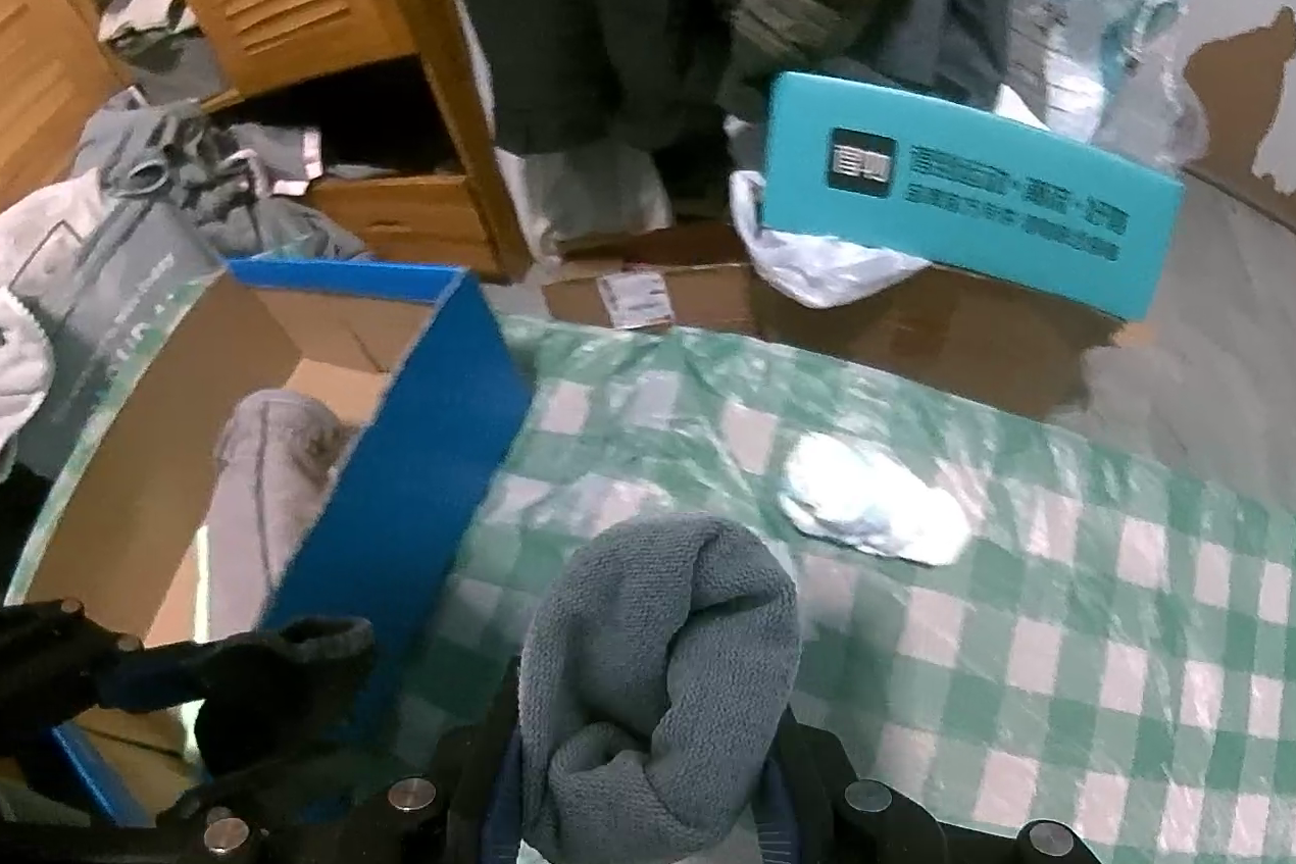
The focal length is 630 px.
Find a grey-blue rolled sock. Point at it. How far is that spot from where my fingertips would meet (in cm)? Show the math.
Where the fingertips would meet: at (644, 692), depth ≈ 12.9 cm
Grey-blue rolled sock: at (665, 675), depth ≈ 10.1 cm
Forward = object depth - fingertip depth = 10.1 - 12.9 = -2.8 cm
Right of the fingertips ≈ 0.3 cm
Down from the fingertips ≈ -1.1 cm
Straight-line distance = sqrt(forward^2 + right^2 + down^2) = sqrt((-2.8)^2 + 0.3^2 + (-1.1)^2) = 3.0 cm
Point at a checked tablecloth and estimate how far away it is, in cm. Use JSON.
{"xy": [1124, 675], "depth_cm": 24.8}
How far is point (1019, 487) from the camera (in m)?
0.29
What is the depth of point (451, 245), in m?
0.86
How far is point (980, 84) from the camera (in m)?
0.34
